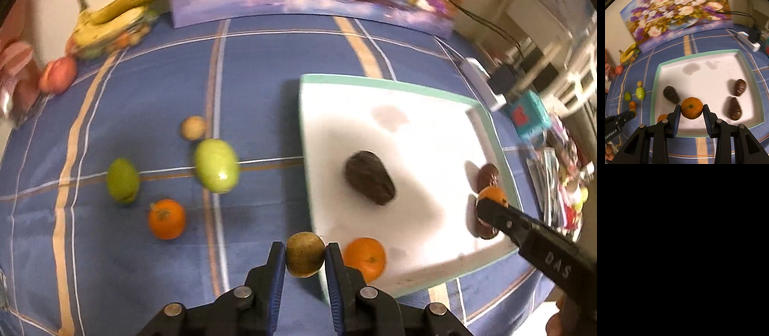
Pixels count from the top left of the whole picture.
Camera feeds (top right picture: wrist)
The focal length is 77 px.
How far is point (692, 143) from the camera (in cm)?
15.7
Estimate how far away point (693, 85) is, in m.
0.223
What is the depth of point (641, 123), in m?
0.216
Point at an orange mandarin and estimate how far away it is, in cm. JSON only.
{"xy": [692, 108], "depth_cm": 10.5}
